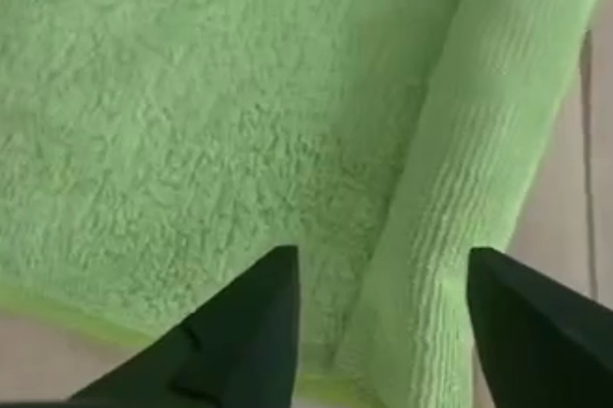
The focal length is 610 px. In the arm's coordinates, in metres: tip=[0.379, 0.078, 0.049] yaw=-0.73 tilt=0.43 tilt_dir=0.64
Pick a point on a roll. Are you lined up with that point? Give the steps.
Roll: pixel (483, 155)
Going straight down, the gripper lands at: (364, 252)
Offset right in the image: about 0.032 m
Offset up in the image: about 0.027 m
Image right, in the arm's axes = (cos(yaw), sin(yaw)) = (cos(-0.73), sin(-0.73)) = (0.745, -0.667)
Image up, in the arm's axes = (-sin(yaw), cos(yaw)) = (0.667, 0.745)
Move = offset right * image right + offset up * image up = 0.032 * (0.745, -0.667) + 0.027 * (0.667, 0.745) = (0.042, -0.001) m
Goal = tip + move = (0.379, 0.078) + (0.042, -0.001) = (0.421, 0.077) m
Length of the move = sqrt(0.042^2 + (-0.001)^2) = 0.042 m
Lined up (within 0.02 m)? 0.042 >= 0.02, so no
